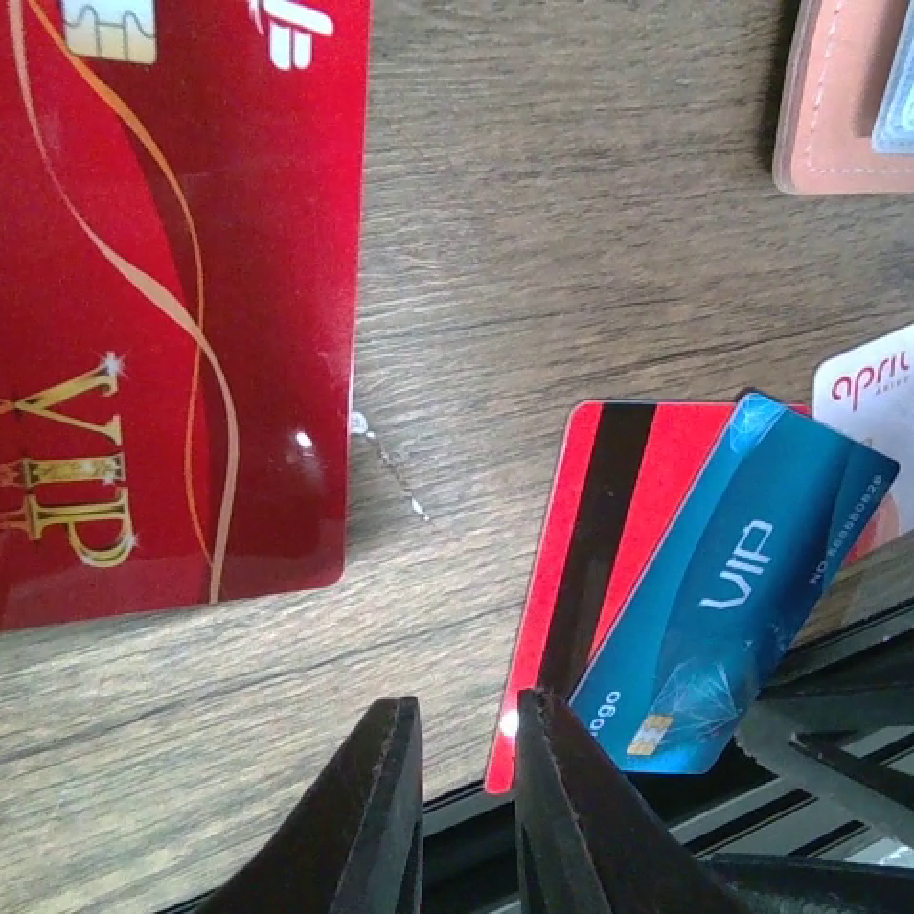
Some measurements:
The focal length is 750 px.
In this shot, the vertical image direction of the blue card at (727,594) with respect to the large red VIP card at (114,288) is down.
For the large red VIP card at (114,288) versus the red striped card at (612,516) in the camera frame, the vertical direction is up.
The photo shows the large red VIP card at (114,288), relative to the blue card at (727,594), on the left.
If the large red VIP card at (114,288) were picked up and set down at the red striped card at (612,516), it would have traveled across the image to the right.
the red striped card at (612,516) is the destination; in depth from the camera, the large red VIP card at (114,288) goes farther
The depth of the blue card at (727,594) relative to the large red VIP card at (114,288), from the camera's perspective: farther.
